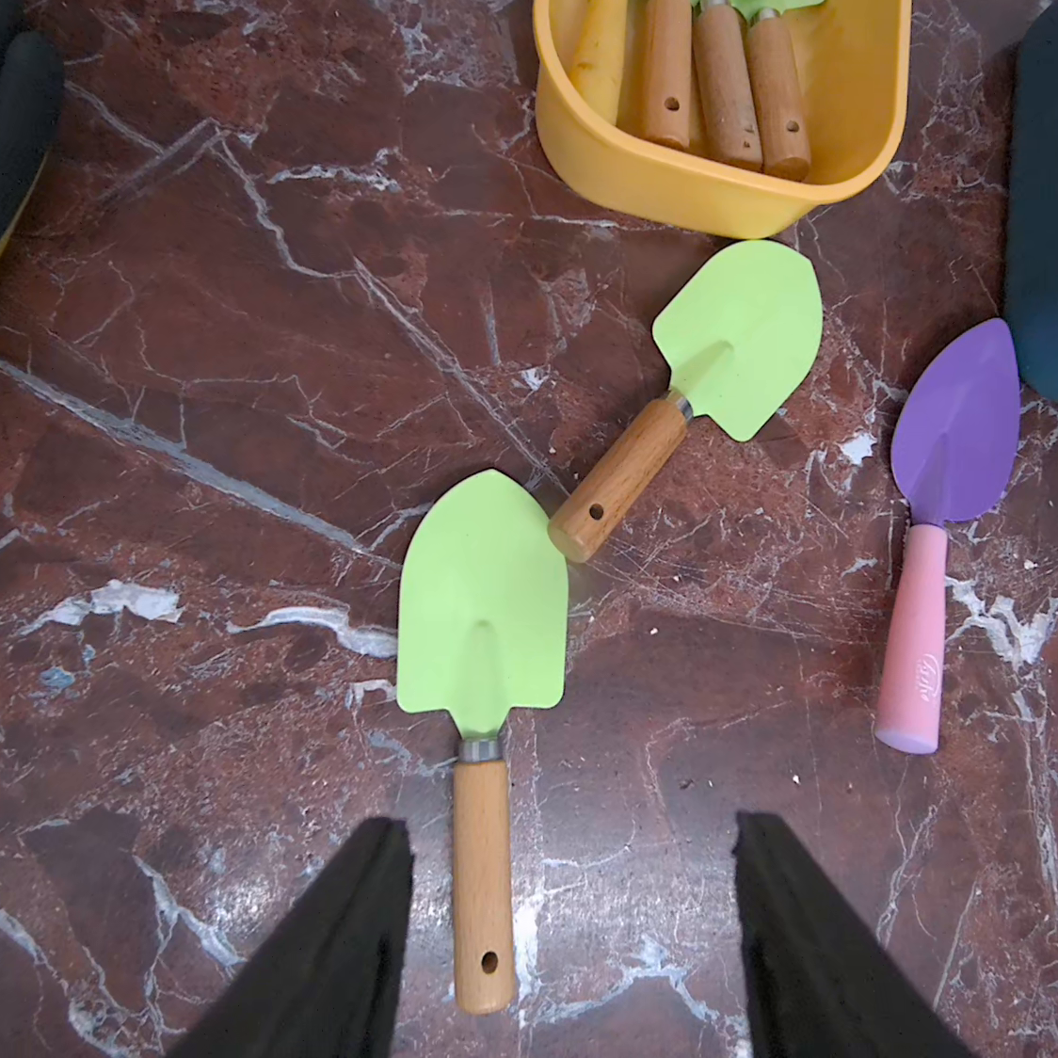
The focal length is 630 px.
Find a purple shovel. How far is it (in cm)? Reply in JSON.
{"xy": [959, 420], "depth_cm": 33.6}
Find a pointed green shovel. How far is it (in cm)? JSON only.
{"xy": [739, 326], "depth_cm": 31.7}
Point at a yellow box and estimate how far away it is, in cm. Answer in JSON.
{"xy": [852, 36], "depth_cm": 30.8}
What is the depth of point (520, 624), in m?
0.279
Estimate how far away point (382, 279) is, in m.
0.283
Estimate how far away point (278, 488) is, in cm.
26.5
